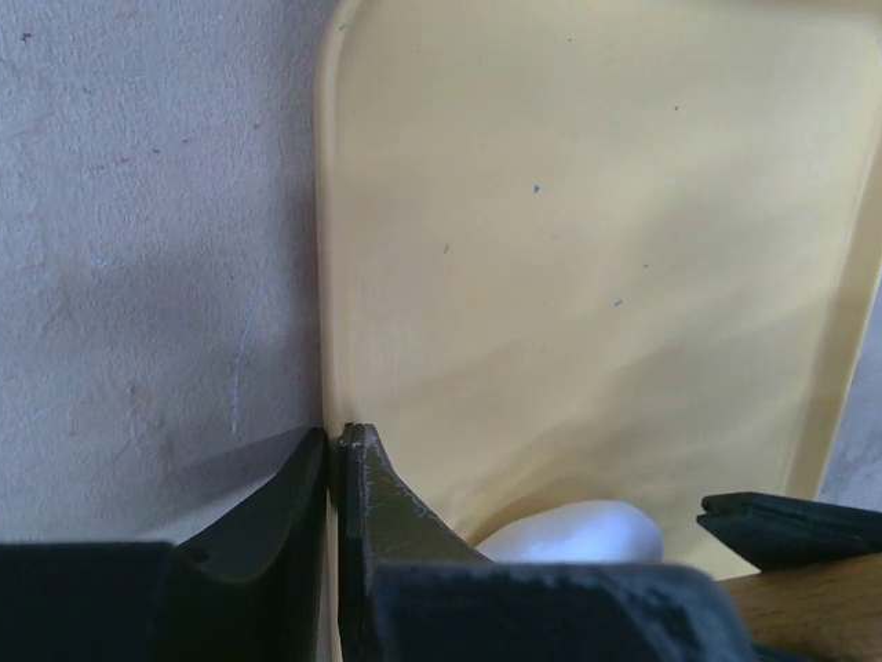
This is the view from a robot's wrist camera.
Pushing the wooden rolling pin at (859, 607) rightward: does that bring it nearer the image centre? no
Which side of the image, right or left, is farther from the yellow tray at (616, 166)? left
